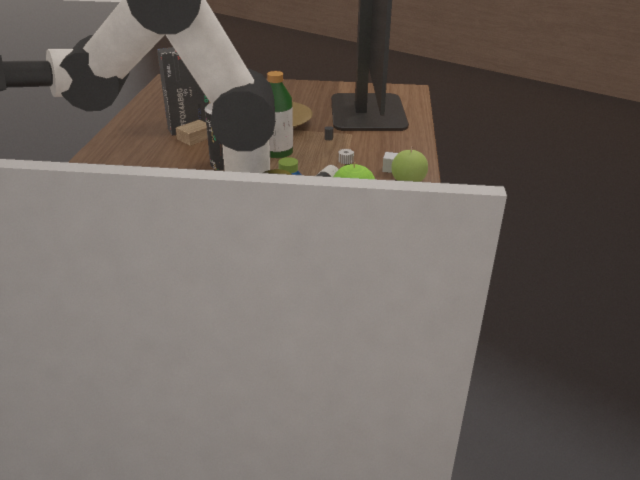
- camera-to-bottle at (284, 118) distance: 1.195 m
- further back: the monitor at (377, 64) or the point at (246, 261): the monitor at (377, 64)
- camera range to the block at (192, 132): 1.276 m
